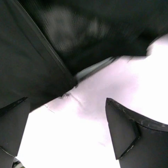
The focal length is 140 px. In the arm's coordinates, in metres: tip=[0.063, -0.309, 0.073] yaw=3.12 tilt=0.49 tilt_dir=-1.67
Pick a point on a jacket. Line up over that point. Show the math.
Jacket: at (4, 59)
Spot straight below the gripper: (66, 83)
Gap right in the image ~ -0.084 m
Gap up in the image ~ 0.034 m
Image right, in the arm's axes = (cos(yaw), sin(yaw)) = (cos(3.12), sin(3.12)) = (-1.000, 0.022)
Image up, in the arm's axes = (-sin(yaw), cos(yaw)) = (-0.022, -1.000)
Move = gap right * image right + gap up * image up = -0.084 * (-1.000, 0.022) + 0.034 * (-0.022, -1.000) = (0.083, -0.036) m
New position = tip + move = (0.063, -0.309) + (0.083, -0.036) = (0.146, -0.345) m
Length of the move = sqrt(0.083**2 + (-0.036)**2) = 0.090 m
Lined up before the move (within 0.02 m)? 0.090 >= 0.02, so no
